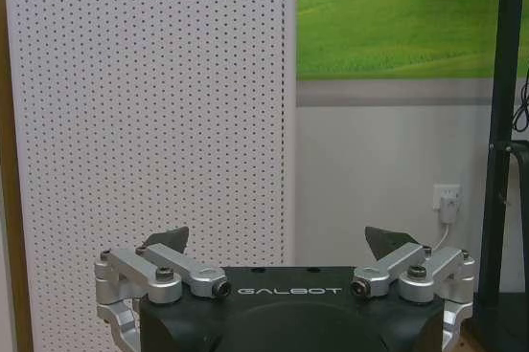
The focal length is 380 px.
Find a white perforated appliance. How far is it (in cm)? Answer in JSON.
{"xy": [151, 20], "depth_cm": 69.9}
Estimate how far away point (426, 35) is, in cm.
117.4
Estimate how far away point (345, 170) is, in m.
1.247
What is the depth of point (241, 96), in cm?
70.8
